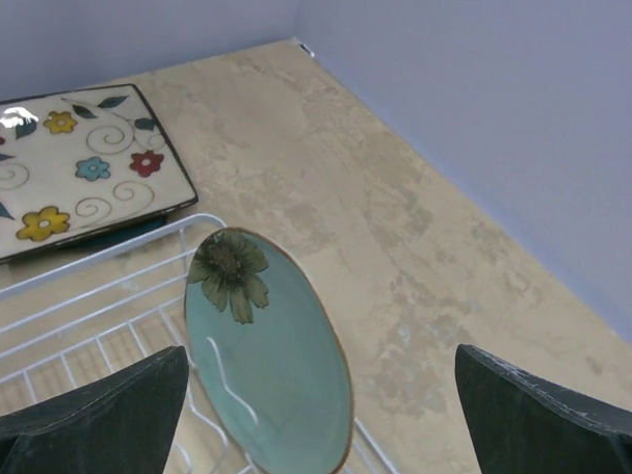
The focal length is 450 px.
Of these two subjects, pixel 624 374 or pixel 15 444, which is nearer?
pixel 15 444

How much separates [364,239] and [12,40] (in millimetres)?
506

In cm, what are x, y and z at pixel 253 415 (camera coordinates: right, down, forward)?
(-5.1, 14.6, 36.8)

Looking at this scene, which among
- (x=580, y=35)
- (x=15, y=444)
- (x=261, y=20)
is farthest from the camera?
(x=261, y=20)

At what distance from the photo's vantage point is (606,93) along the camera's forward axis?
1.561ft

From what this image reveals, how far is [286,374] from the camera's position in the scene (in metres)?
0.334

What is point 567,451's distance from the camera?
0.077m

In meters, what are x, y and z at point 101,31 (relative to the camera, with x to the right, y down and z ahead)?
(-0.296, -0.283, 0.626)

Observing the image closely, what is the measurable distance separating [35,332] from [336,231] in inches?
13.27

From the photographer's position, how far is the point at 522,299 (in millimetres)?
562

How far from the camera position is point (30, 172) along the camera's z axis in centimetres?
49.4

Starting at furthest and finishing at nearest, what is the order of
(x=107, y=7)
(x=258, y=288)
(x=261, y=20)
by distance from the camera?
(x=261, y=20), (x=107, y=7), (x=258, y=288)

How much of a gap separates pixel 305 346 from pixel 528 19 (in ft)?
1.503

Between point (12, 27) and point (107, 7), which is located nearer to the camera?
point (12, 27)

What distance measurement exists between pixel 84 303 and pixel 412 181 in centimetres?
44.7

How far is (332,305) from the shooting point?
504 mm

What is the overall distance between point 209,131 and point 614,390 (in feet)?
1.985

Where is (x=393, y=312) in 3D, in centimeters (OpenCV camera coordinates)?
(8.9, 8.6, 51.4)

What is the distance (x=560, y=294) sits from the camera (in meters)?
0.579

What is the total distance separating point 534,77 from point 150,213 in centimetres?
47.1

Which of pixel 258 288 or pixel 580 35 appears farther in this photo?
pixel 580 35

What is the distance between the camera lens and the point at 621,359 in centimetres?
53.6

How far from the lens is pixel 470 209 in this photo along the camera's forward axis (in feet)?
2.110
